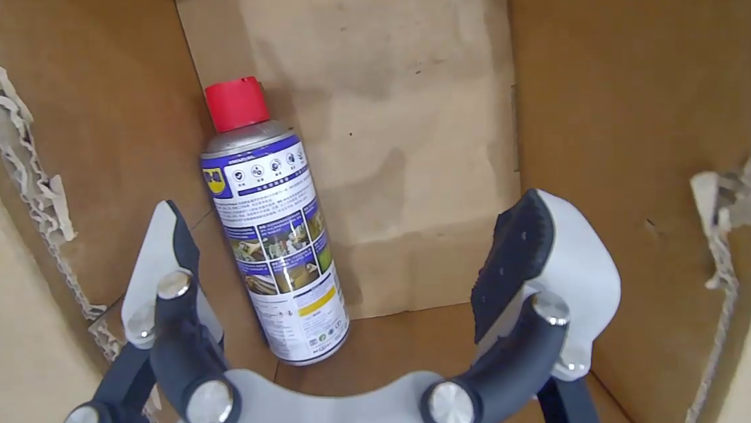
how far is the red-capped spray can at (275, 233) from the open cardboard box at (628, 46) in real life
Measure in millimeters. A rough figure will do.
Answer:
195 mm
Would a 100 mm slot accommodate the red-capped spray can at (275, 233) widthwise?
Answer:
yes
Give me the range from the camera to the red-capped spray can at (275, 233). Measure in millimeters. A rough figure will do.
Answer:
191 mm
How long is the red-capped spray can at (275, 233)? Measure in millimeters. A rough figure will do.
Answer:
193 mm
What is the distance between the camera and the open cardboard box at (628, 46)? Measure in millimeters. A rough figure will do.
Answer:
124 mm
